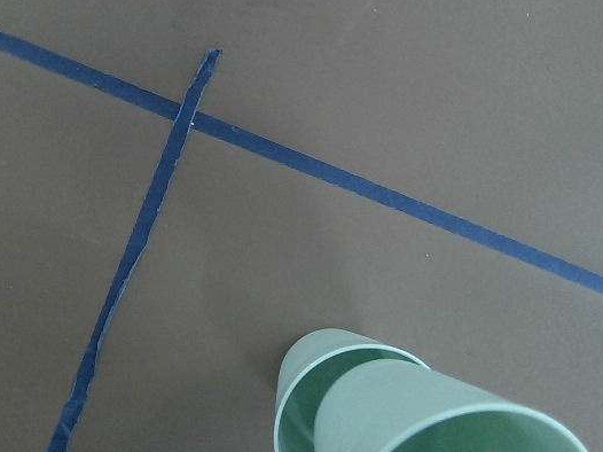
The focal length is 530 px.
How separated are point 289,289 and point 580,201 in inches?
7.20

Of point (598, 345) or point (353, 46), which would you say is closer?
point (353, 46)

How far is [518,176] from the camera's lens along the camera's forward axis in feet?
1.03

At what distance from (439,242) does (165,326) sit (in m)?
0.16

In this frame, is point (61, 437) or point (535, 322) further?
point (535, 322)

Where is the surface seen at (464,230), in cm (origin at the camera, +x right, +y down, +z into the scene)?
(9.5, 0.2, 31.1)

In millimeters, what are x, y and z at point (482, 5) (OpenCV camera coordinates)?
(104, -127, 310)

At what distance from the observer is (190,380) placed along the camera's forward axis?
11.48 inches

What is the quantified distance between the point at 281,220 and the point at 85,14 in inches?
5.90

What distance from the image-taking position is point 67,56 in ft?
0.92

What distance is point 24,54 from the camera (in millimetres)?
276

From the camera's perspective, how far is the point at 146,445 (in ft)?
0.95

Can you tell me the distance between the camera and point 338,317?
11.89 inches

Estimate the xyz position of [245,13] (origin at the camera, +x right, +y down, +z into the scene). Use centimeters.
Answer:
(-3.0, -11.6, 29.2)

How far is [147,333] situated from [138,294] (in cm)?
2.2

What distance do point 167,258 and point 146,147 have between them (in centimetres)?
6.1

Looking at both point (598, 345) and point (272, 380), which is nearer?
point (272, 380)

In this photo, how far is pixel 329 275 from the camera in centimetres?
30.1

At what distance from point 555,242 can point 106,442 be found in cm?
28.1

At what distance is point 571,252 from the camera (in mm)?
321

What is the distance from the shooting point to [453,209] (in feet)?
1.02
